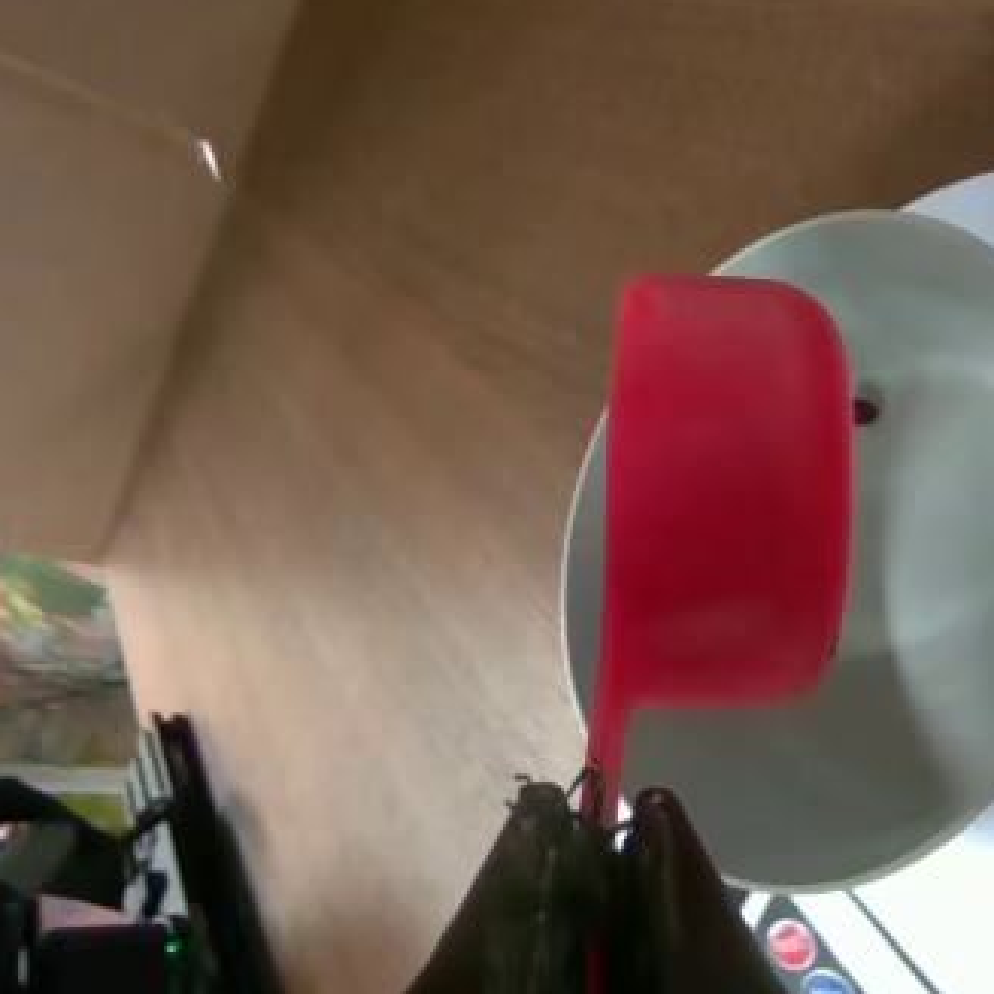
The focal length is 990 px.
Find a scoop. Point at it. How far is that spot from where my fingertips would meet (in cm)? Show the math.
Where the fingertips would meet: pixel (614, 839), depth: about 9.5 cm
Scoop: pixel (728, 474), depth: about 9.7 cm
Forward = object depth - fingertip depth = 9.7 - 9.5 = 0.2 cm
Right of the fingertips: about 1.1 cm
Down from the fingertips: about -3.5 cm
Distance = sqrt(forward^2 + right^2 + down^2) = sqrt(0.2^2 + 1.1^2 + (-3.5)^2) = 3.7 cm
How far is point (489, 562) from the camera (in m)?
0.40
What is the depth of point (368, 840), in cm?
42.9
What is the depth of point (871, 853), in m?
0.16
